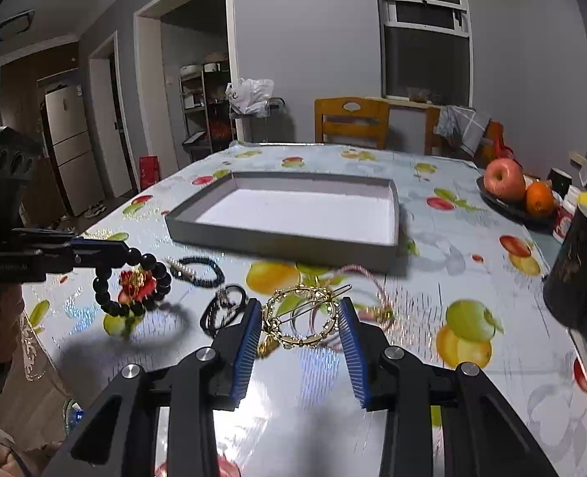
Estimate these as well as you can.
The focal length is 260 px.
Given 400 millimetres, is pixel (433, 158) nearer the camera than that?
Nope

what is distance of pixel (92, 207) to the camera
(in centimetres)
263.0 centimetres.

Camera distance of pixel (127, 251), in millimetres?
Depth: 162 millimetres.

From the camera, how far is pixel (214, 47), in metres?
Looks like 2.388 metres.

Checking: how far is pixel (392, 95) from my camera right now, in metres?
1.246 metres from the camera.

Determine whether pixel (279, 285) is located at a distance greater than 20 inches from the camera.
Nope

